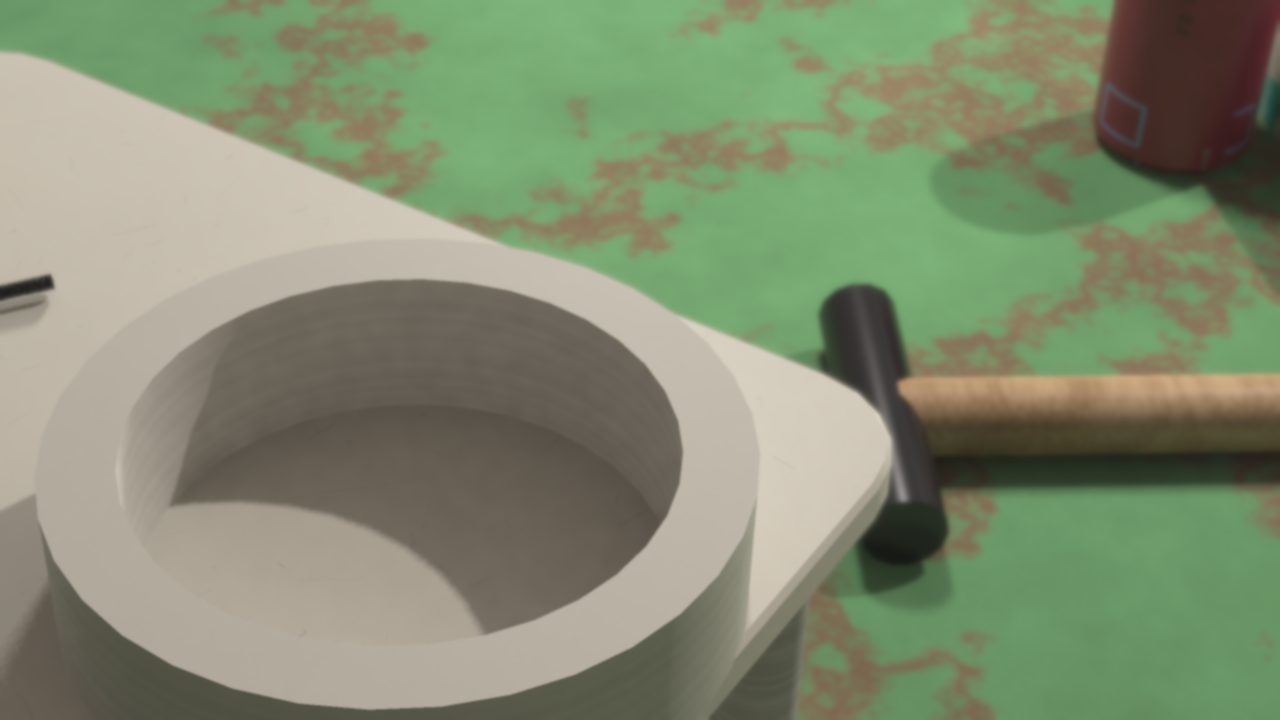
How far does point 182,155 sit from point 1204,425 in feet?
1.376

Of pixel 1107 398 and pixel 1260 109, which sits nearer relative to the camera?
pixel 1107 398

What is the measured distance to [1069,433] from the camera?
0.726 metres

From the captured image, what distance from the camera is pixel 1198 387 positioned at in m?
0.731

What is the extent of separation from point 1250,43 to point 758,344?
0.221 m

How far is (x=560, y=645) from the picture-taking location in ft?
0.916

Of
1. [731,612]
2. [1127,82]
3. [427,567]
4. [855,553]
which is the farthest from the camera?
[1127,82]

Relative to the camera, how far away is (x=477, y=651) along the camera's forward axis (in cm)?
27.8

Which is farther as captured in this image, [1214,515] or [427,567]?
[1214,515]

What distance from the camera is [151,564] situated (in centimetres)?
28.8

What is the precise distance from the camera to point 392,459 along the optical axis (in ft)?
1.123

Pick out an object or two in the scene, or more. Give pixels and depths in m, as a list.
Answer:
- hammer (1017, 416): 0.723 m

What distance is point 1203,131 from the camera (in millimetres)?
857

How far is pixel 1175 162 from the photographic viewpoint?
866 millimetres

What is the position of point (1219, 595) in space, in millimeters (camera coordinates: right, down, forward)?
(176, 72, 692)

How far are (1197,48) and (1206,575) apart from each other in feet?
0.748

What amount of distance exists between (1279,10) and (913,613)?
302 mm

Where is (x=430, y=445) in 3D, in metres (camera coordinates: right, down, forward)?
(-0.032, 0.013, 0.345)
